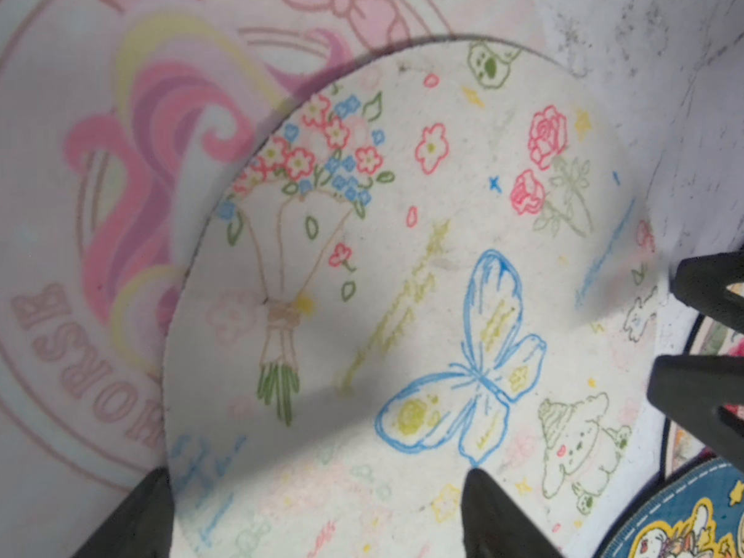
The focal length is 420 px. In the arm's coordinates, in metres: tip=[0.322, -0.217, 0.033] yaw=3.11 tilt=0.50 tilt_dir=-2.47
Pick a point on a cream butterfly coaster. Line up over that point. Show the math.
Cream butterfly coaster: at (412, 290)
Where the gripper would land: (303, 453)
Offset right in the picture ≈ 0.032 m
Offset up in the picture ≈ 0.038 m
Picture right, in the arm's axes = (cos(yaw), sin(yaw)) = (cos(3.11), sin(3.11)) = (-1.000, 0.032)
Picture up, in the arm's axes = (-sin(yaw), cos(yaw)) = (-0.032, -1.000)
Move = offset right · picture right + offset up · picture up = 0.032 · (-1.000, 0.032) + 0.038 · (-0.032, -1.000) = (-0.033, -0.037) m
Target = tip + move = (0.322, -0.217) + (-0.033, -0.037) = (0.289, -0.254) m
Length of the move = √((-0.033)² + (-0.037)²) = 0.050 m
Lined up before moving (within 0.02 m)? 0.050 ≥ 0.02, so no
